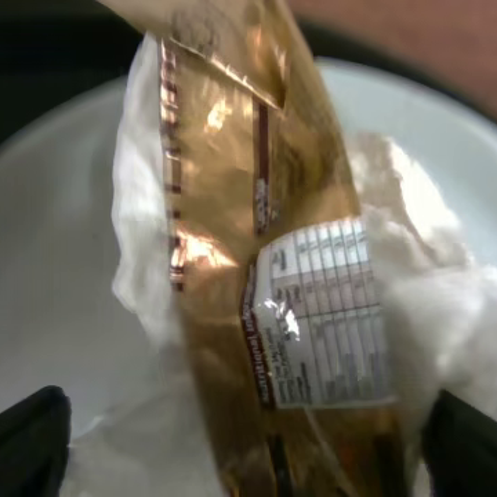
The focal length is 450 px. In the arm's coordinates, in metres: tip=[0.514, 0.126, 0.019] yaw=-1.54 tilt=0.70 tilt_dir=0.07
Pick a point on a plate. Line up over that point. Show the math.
Plate: pixel (6, 323)
Where the gripper would land: (242, 412)
Offset right in the image ≈ -0.064 m
Offset up in the image ≈ 0.020 m
Image right, in the arm's axes = (cos(yaw), sin(yaw)) = (cos(-1.54), sin(-1.54)) = (0.031, -1.000)
Image up, in the arm's axes = (-sin(yaw), cos(yaw)) = (1.000, 0.031)
Move = offset right × image right + offset up × image up = -0.064 × (0.031, -1.000) + 0.020 × (1.000, 0.031) = (0.018, 0.065) m
Goal = tip + move = (0.514, 0.126) + (0.018, 0.065) = (0.532, 0.191) m
Distance to move = √(0.018² + 0.065²) = 0.067 m
Lined up before the move (within 0.02 m)? 0.067 ≥ 0.02, so no
